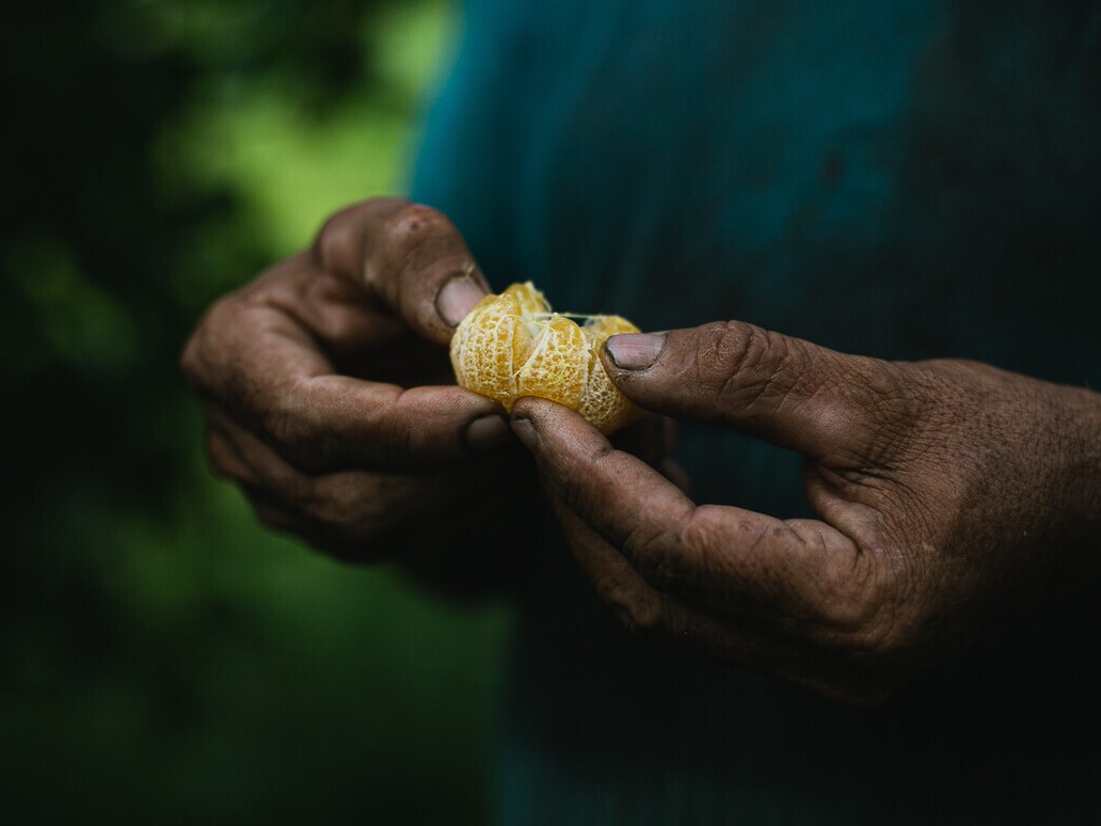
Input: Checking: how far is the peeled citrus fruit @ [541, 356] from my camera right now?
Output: approximately 31.0 centimetres
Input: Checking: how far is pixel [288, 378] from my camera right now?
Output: approximately 33.3 centimetres
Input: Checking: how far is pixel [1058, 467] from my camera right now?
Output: approximately 28.2 centimetres
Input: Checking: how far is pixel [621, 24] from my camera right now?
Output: approximately 37.9 centimetres
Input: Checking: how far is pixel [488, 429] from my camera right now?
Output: approximately 30.9 centimetres
